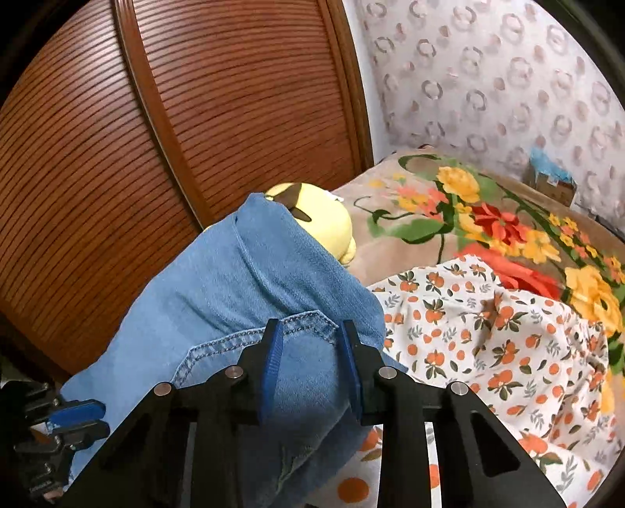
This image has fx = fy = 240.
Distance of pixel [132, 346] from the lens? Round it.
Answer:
0.11 meters
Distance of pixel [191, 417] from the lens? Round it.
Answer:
0.06 meters
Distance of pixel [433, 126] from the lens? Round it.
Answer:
1.25 meters
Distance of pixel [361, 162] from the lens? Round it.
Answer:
0.99 meters
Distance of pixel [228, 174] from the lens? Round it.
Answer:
0.58 meters
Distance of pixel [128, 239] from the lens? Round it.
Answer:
0.46 meters
